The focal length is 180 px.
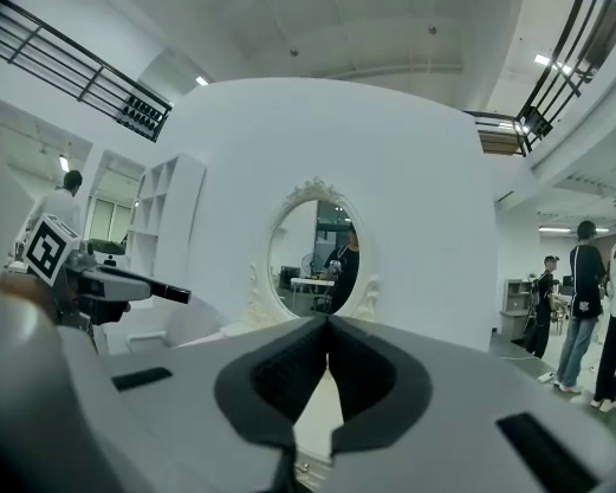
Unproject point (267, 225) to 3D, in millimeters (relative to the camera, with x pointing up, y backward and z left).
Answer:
(106, -893, 204)

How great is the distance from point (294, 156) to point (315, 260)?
1.940ft

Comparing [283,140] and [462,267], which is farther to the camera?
[283,140]

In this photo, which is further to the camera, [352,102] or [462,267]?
[352,102]

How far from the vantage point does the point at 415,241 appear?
0.656 meters

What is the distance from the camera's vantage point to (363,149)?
77.2 cm

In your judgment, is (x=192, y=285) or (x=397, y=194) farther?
(x=192, y=285)

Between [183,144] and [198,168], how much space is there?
0.699 meters

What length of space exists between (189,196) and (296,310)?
3.905 feet

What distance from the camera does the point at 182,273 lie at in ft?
4.122

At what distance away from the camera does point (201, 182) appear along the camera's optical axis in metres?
1.329

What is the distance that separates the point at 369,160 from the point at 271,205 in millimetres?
568

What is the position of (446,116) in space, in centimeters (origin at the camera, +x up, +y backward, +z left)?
(67.0, -62.1, -70.8)

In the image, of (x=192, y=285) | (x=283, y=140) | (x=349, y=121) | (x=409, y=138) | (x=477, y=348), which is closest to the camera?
(x=477, y=348)

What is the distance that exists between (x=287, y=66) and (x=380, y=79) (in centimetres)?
247.4

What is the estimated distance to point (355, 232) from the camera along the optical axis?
75.1 centimetres

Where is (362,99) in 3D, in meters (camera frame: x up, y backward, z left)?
(0.852, -0.810, -0.300)

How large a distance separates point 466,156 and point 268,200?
1.046 m

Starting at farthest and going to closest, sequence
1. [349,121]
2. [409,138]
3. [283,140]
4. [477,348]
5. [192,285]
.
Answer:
[192,285]
[283,140]
[349,121]
[409,138]
[477,348]

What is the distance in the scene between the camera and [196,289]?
46.00 inches

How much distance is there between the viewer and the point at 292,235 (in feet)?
2.906

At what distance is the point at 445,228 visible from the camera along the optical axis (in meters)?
0.610

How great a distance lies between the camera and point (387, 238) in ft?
2.307
